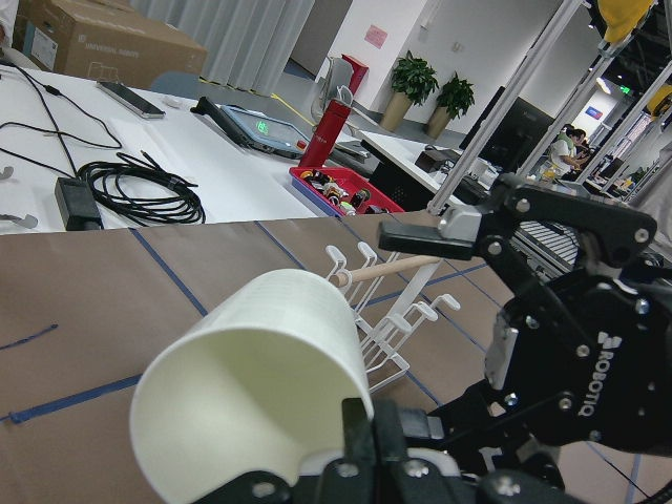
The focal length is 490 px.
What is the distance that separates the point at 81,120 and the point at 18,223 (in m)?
0.421

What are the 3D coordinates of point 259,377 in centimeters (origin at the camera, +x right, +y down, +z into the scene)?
(-3.4, 5.3, 20.9)

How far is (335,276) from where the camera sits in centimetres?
47.8

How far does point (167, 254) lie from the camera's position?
2.192ft

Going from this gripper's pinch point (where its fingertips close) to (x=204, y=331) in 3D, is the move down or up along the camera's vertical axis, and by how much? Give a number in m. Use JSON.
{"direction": "up", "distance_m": 0.033}

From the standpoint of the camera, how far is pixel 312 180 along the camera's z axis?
51.34 inches

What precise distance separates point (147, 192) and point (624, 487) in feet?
3.094

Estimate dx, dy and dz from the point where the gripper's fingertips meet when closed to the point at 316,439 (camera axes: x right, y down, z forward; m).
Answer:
(-0.021, 0.018, 0.037)

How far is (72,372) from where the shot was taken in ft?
1.497

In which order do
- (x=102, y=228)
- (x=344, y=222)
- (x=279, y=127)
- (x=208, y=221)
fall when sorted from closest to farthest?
(x=102, y=228)
(x=208, y=221)
(x=344, y=222)
(x=279, y=127)

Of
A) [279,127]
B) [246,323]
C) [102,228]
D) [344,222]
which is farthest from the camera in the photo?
[279,127]

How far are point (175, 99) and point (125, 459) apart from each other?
1.187 metres

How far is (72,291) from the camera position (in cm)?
53.5

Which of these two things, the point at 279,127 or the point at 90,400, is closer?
the point at 90,400

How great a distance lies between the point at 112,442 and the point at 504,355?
360mm

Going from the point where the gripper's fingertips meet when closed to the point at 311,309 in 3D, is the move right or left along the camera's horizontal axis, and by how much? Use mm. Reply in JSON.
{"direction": "left", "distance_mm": 22}

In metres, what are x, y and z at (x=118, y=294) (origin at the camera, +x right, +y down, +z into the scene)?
(-0.256, 0.047, 0.564)

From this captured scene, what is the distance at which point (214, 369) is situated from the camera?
0.197 m

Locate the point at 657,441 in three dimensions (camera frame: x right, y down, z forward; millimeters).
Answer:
(136, 80, 207)

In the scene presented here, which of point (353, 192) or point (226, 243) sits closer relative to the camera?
point (226, 243)

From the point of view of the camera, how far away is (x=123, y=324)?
532mm

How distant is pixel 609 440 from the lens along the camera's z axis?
0.692ft

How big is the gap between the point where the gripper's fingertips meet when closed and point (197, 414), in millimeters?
70

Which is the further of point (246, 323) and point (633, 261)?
point (633, 261)

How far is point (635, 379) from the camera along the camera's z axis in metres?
0.202

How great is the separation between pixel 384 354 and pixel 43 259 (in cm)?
46.3

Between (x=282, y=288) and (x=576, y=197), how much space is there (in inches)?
4.93
